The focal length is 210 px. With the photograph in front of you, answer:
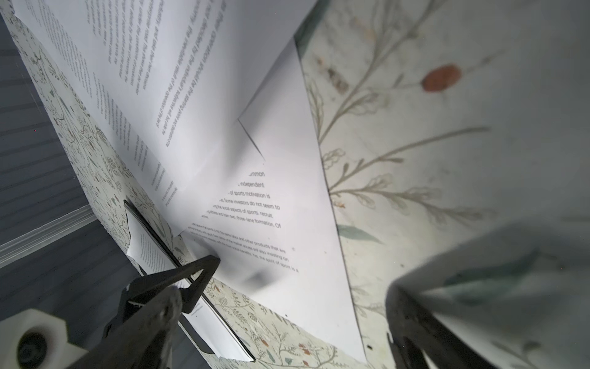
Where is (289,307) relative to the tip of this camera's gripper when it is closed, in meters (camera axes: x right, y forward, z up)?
(0.005, 0.067, -0.043)

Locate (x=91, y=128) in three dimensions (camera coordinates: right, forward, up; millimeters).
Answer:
(-258, 277, 65)

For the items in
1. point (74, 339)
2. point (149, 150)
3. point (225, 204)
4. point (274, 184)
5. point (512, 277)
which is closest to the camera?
point (512, 277)

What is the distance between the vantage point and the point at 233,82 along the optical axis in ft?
0.31

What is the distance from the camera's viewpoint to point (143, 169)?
0.723 feet

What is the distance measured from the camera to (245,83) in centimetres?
9.1

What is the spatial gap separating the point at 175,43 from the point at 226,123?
4.6 centimetres

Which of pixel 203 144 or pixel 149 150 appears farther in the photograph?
pixel 149 150

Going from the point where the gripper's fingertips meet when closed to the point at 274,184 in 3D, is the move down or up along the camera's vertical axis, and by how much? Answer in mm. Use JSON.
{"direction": "up", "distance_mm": 48}

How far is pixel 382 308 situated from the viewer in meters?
0.10

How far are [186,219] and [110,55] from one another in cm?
14.1

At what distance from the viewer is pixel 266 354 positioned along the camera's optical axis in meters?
0.26

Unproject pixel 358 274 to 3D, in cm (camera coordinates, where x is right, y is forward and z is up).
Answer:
(3.6, 10.1, -4.3)

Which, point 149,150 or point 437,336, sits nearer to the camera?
point 437,336

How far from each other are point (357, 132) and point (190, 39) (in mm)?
90

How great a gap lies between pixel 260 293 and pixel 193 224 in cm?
9.0

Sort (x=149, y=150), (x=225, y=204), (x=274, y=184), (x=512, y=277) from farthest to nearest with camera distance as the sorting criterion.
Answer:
1. (x=149, y=150)
2. (x=225, y=204)
3. (x=274, y=184)
4. (x=512, y=277)

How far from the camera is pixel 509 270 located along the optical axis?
63 millimetres

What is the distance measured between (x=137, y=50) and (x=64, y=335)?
0.592 ft

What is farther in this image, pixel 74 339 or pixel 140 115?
pixel 74 339

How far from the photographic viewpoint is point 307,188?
0.318 feet

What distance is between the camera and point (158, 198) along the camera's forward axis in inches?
9.32

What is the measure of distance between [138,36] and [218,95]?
69mm

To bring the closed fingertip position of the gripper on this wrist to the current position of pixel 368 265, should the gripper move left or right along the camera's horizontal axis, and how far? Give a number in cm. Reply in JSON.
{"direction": "right", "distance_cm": 4.0}

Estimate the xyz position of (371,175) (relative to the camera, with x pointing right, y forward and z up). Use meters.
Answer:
(0.031, 0.075, 0.002)

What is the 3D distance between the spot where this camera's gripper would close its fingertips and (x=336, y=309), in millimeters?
50

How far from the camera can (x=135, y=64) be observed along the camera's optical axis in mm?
139
